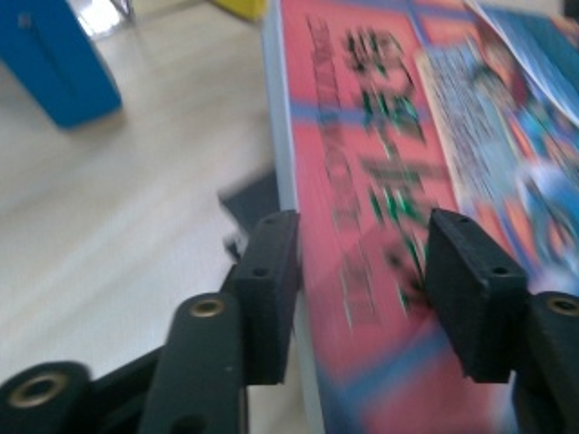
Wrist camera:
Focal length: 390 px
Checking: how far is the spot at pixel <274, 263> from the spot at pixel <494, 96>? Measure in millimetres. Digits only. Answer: 128
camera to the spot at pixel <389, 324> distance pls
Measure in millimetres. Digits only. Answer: 88
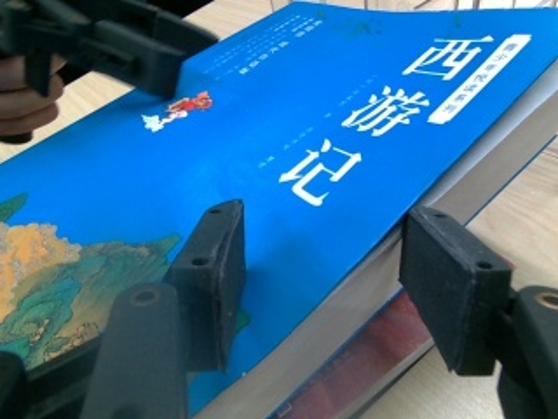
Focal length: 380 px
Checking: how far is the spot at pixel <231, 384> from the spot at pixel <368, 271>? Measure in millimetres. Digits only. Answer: 41
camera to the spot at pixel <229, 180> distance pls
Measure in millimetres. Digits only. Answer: 140
